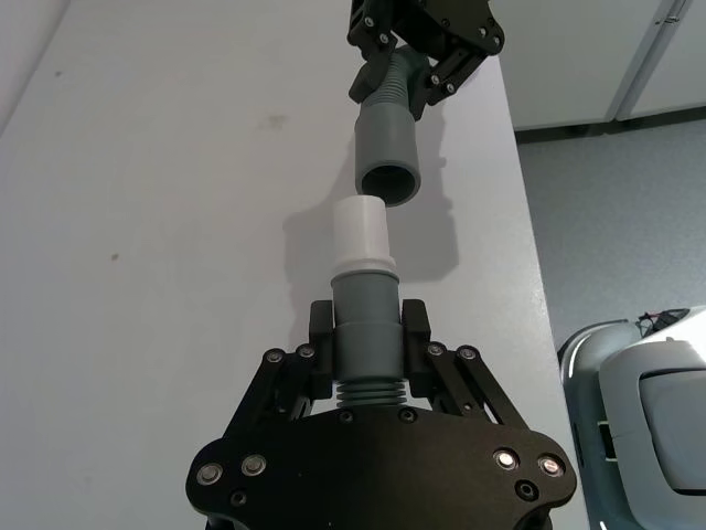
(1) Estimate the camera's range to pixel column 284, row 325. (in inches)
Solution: 11.2 inches
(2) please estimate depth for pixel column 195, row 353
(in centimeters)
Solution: 27.5 centimeters
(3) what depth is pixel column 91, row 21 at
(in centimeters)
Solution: 46.9 centimeters
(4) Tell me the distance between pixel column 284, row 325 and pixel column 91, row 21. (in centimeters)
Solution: 43.1 centimeters
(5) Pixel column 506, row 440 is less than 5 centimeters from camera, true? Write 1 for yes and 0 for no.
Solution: 0
